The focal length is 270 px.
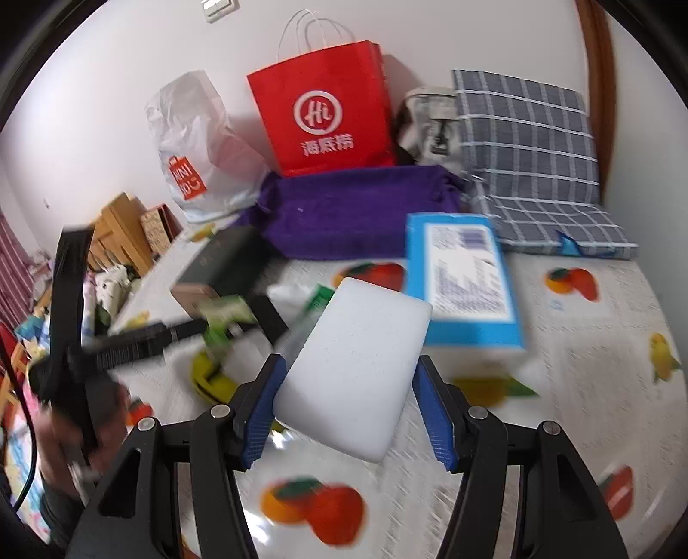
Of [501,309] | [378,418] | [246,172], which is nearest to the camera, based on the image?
[378,418]

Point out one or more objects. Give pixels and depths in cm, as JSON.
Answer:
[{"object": "white sponge", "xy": [357, 370], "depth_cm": 10.6}]

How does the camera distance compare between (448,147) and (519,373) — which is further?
(448,147)

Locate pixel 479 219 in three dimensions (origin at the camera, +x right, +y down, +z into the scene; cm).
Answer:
(13.3, -7.5, 24.2)

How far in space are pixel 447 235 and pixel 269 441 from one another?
245 millimetres

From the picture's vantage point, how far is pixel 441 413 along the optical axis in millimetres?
75

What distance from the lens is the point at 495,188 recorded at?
0.34 m

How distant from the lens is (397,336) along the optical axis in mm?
115

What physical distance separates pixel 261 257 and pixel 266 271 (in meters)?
0.02

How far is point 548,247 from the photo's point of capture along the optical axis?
9.99 inches

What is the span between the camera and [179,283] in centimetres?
27.4

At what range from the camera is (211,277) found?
0.27 m

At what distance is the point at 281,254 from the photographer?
0.35 meters

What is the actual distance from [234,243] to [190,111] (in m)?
0.30

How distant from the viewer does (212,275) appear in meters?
0.27

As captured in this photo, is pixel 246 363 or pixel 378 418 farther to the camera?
pixel 246 363

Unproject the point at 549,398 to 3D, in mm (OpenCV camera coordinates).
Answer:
(167, 89, 162)

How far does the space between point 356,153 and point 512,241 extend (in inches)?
12.22
